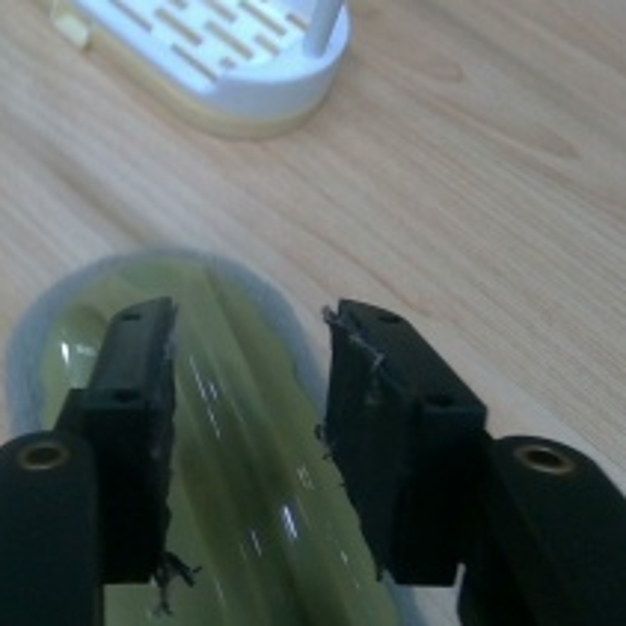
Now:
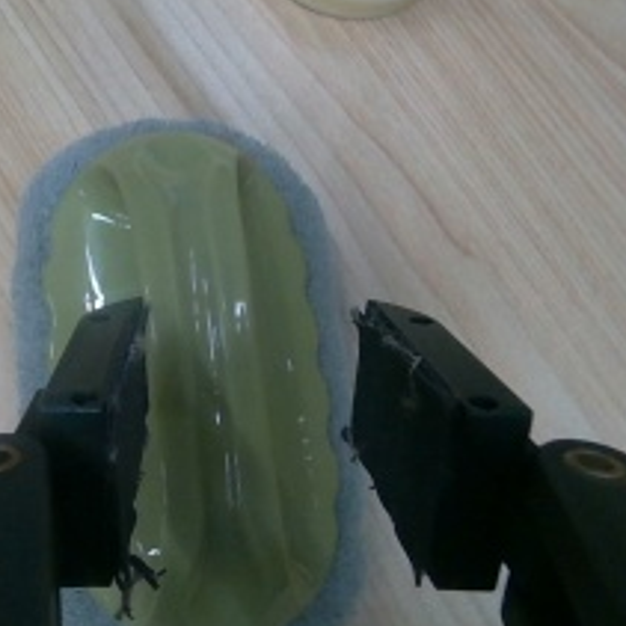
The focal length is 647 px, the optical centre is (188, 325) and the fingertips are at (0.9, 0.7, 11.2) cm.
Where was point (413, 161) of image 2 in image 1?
[354, 244]
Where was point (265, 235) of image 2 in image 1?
[249, 335]
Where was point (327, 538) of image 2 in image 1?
[389, 618]
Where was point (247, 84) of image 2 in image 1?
[188, 210]
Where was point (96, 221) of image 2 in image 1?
[82, 355]
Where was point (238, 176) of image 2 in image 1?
[211, 285]
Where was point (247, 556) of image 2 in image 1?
out of view
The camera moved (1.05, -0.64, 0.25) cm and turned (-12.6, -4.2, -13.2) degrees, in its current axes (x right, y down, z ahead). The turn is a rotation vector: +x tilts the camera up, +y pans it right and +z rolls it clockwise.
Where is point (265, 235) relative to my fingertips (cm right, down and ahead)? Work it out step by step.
Same point in image 1: (249, 335)
Lens distortion: small
Without the rotation = (249, 335) rotated by (12.6, 4.2, 13.2) degrees = (311, 211)
Parallax in x = 311 - 265 = 46 px
Pixels from centre = 311 - 188 = 123 px
Depth = (focal length * move right - pixels from centre * move ahead) / parallax = (647 * 1.05 - 123 * 0.25) / 46 = (679.35 - 30.75) / 46 = 648.6 / 46 = 14.1 cm
Right of the camera = (x - centre x) * depth / focal length = (265 - 188) * 14.1 / 647 = 1.7 cm
Down from the camera = (y - centre y) * depth / focal length = (235 - 325) * 14.1 / 647 = -2.0 cm
From the fingertips = (right, down, depth) - fingertips = (1.7, -2.0, 14.1) - (0.9, 0.7, 11.2) = (0.8, -2.7, 2.9) cm
Between the fingers? no
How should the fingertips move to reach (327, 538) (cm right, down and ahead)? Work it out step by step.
Same point in image 1: (389, 618)
Lens distortion: small
Without the rotation = (389, 618) rotated by (12.6, 4.2, 13.2) degrees = (371, 505)
Parallax in x = 371 - 327 = 44 px
Pixels from centre = 371 - 188 = 183 px
Depth = (focal length * move right - pixels from centre * move ahead) / parallax = (647 * 1.05 - 183 * 0.25) / 44 = (679.35 - 45.75) / 44 = 633.6 / 44 = 14.4 cm
Right of the camera = (x - centre x) * depth / focal length = (327 - 188) * 14.4 / 647 = 3.1 cm
Down from the camera = (y - centre y) * depth / focal length = (538 - 325) * 14.4 / 647 = 4.7 cm
From the fingertips = (right, down, depth) - fingertips = (3.1, 4.7, 14.4) - (0.9, 0.7, 11.2) = (2.2, 4.0, 3.2) cm
Between the fingers? no
